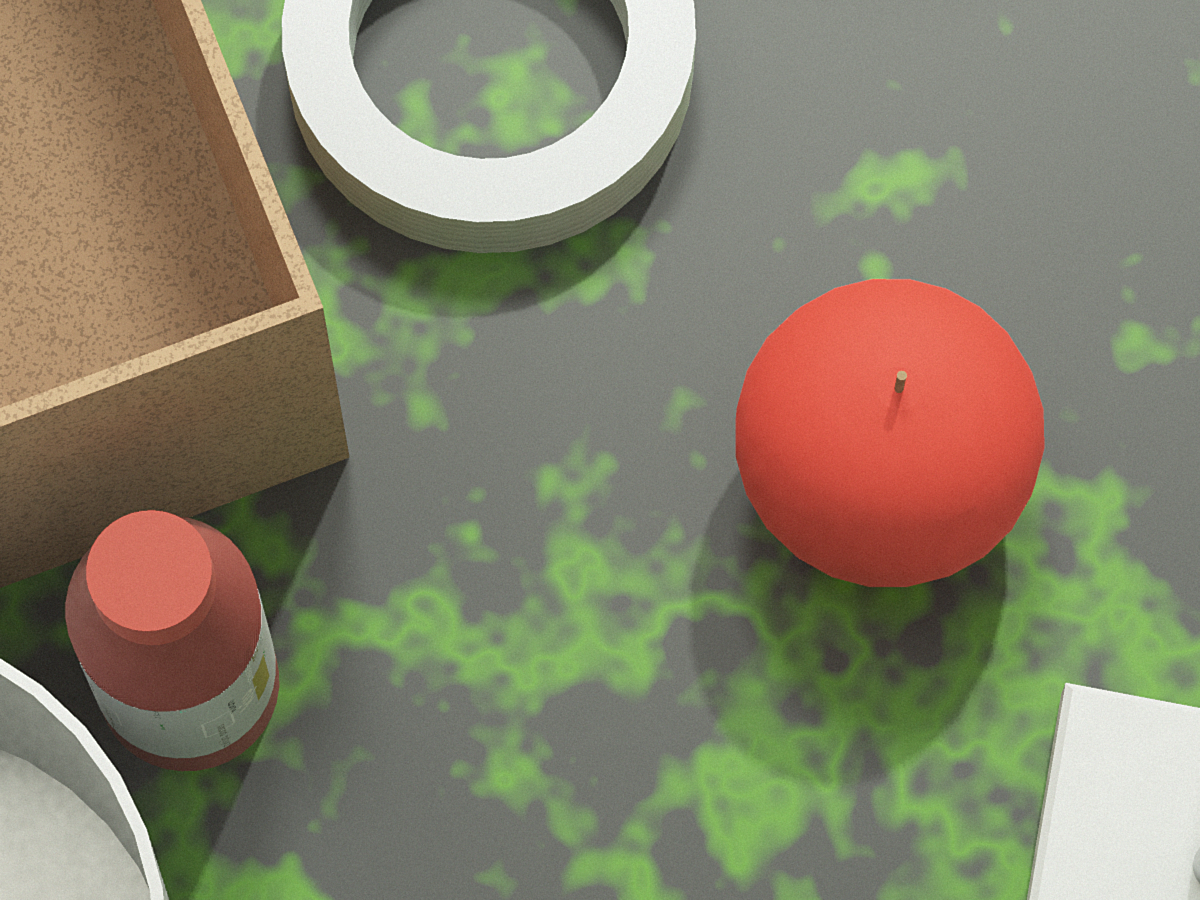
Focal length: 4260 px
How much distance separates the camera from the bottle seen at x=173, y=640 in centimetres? 102.7 cm
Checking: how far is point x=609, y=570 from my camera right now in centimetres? 113.2 cm
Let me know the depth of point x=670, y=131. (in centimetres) 115.4 cm
